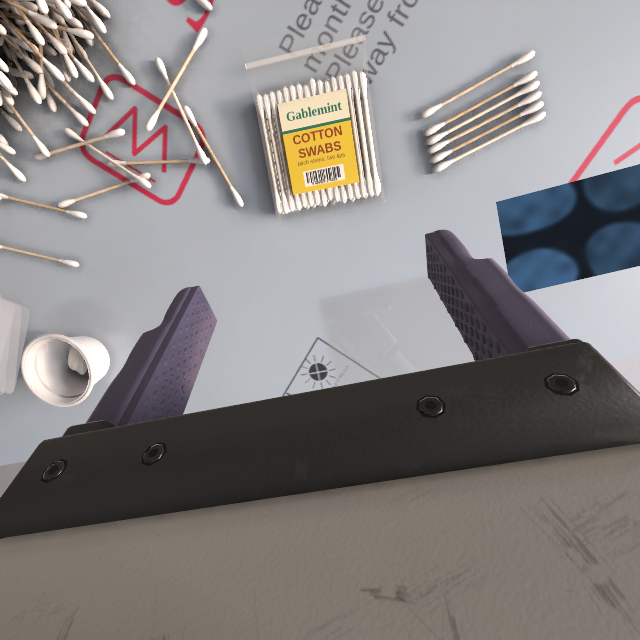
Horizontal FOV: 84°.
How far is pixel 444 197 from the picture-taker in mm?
235

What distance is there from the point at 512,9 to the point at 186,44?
205 millimetres

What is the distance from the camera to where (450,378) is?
62mm

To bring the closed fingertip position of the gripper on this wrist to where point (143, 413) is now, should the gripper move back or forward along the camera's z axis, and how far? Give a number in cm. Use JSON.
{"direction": "back", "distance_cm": 5.3}

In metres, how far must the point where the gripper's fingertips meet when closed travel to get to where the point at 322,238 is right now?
0.10

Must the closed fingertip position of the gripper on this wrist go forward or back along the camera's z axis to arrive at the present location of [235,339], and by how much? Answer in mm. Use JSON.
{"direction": "forward", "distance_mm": 114}

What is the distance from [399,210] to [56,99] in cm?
25.0

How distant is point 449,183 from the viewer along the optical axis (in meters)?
0.23

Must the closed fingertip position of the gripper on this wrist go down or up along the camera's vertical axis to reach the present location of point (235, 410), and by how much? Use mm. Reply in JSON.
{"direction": "down", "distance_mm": 35}

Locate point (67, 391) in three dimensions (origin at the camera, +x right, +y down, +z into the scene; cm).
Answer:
(-19.0, 5.4, 26.4)

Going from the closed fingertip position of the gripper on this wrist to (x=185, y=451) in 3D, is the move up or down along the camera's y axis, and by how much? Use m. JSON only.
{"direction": "down", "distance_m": 0.041}

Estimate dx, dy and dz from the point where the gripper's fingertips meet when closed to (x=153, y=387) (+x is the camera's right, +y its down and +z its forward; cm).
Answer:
(-4.7, 3.8, -4.6)

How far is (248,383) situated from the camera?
0.27 metres

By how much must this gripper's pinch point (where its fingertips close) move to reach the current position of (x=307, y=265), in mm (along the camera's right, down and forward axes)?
(-6, -22, 99)

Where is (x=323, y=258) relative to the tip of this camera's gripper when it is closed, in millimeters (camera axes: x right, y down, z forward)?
(5, -26, 97)

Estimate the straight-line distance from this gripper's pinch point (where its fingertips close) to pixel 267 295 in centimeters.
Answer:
11.2

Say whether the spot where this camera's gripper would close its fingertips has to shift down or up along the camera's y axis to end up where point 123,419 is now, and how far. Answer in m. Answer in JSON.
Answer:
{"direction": "down", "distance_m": 0.044}

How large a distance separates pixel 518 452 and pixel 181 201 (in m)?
0.26

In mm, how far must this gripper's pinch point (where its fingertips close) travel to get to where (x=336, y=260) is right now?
101

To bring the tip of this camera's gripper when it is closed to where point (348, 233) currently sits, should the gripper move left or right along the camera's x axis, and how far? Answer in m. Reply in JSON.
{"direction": "right", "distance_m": 0.023}
